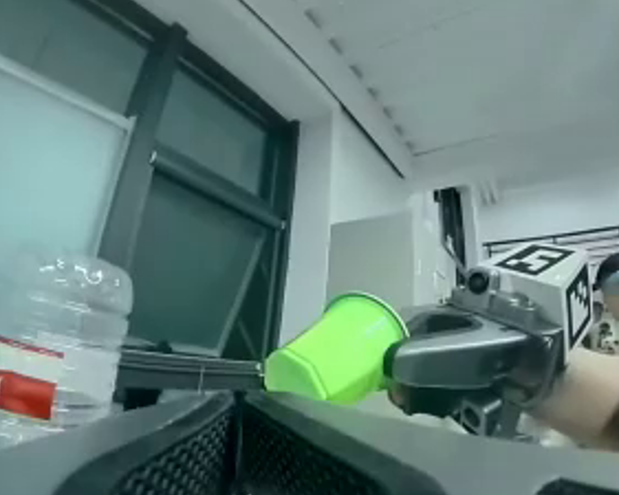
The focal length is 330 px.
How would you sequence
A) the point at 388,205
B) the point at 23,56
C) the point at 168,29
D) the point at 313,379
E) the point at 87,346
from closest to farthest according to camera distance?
the point at 313,379 → the point at 87,346 → the point at 23,56 → the point at 168,29 → the point at 388,205

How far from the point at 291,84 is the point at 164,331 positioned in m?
1.488

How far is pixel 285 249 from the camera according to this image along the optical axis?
1845mm

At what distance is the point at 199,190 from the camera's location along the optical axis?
55.83 inches

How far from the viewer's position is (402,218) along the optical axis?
155.3cm

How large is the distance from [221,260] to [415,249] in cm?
90.9

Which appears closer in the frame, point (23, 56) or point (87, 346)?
point (87, 346)

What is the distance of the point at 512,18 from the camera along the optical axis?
156.6 centimetres

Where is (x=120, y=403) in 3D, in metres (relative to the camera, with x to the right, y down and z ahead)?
(-0.717, 0.633, 1.101)

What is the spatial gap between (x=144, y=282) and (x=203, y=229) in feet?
1.276

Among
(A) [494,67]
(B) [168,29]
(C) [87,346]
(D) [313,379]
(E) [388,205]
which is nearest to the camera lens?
(D) [313,379]

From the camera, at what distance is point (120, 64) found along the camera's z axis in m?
1.246

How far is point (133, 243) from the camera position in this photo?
43.71 inches

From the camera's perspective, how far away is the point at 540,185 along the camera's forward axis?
7.422 metres

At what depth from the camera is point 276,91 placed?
1843mm

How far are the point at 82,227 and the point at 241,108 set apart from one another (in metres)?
1.222

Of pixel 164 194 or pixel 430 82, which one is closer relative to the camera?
pixel 164 194

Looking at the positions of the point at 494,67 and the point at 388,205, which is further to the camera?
the point at 388,205

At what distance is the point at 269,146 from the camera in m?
2.067

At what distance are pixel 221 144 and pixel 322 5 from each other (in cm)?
96.1

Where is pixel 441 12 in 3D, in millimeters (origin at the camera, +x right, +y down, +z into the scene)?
(775, -1260, 1597)

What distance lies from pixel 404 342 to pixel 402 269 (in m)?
1.327

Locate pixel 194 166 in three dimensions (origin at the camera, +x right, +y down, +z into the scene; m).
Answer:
(-0.491, -0.361, 1.368)
